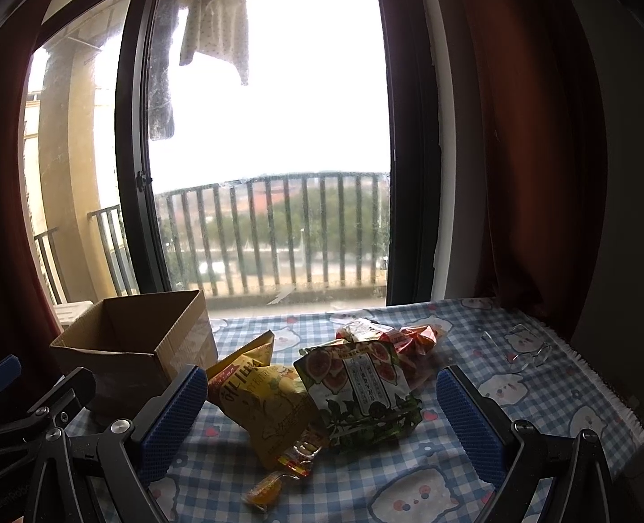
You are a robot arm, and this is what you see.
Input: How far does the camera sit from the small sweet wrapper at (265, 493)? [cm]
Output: 22.3 centimeters
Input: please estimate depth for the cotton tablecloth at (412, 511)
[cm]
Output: 20.2 centimeters
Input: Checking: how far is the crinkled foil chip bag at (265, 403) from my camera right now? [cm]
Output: 30.3 centimeters
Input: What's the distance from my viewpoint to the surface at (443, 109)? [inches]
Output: 23.5 inches
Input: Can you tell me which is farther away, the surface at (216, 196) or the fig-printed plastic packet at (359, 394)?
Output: the surface at (216, 196)
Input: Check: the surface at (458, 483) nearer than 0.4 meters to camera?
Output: yep
